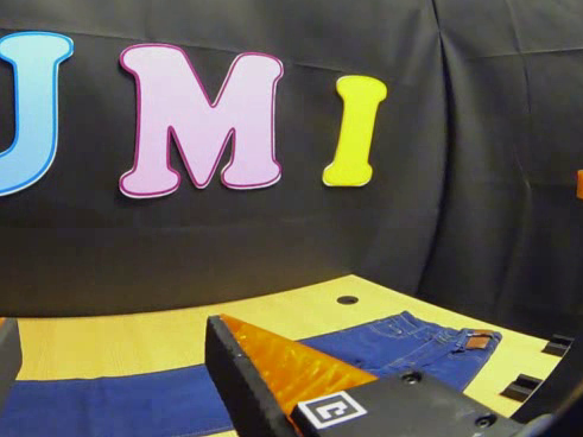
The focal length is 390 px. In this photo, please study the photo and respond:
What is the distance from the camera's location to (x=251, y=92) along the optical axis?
0.709m

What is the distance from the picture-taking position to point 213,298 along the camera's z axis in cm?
82.0

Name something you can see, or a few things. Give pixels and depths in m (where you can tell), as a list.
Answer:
- waist (423, 344)
- wooden table (114, 344): 0.624 m
- black cloth wall (114, 226): 0.634 m

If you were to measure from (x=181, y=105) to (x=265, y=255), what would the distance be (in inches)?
16.40

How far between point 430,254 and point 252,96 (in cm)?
87.0

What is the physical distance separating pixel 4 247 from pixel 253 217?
50.0 centimetres

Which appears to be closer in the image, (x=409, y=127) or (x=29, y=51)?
(x=29, y=51)

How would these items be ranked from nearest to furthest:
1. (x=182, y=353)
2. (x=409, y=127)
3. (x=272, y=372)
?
(x=272, y=372), (x=182, y=353), (x=409, y=127)

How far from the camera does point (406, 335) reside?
76.7 cm

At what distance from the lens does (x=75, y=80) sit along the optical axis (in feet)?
1.680

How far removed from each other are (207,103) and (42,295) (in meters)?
0.527

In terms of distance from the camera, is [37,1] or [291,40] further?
[291,40]

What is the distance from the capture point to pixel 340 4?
80.1 cm

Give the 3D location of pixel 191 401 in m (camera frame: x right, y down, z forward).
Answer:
(-0.109, 0.312, 0.498)

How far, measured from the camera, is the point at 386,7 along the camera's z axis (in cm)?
89.4

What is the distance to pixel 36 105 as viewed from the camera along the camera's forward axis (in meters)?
0.479

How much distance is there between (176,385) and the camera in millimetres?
530

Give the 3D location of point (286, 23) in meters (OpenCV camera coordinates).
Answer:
(0.025, -0.458, 0.726)
